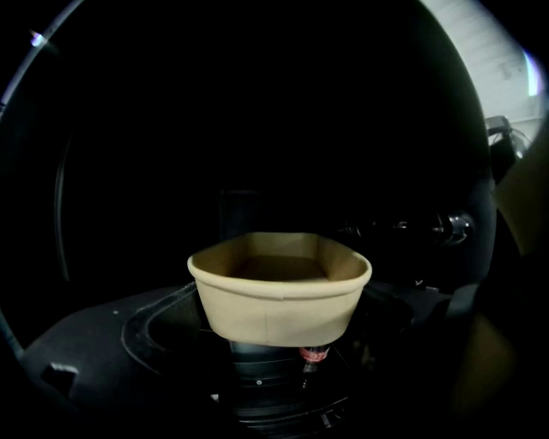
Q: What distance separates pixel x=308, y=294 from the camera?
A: 5.4cm
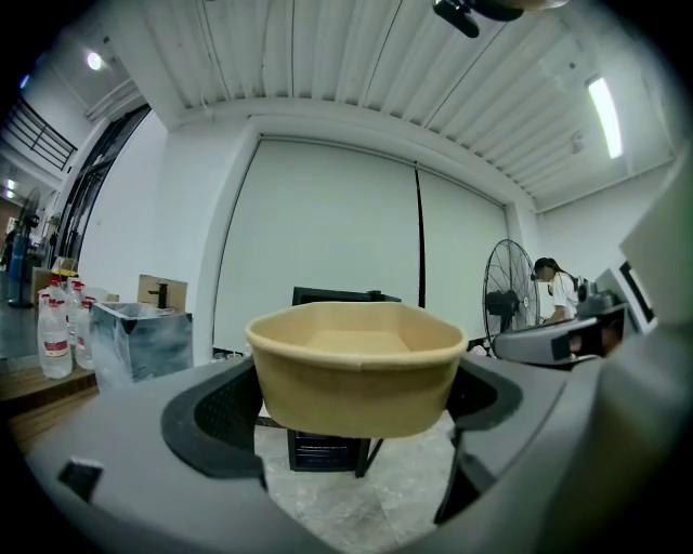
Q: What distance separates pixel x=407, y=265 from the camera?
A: 141.6cm
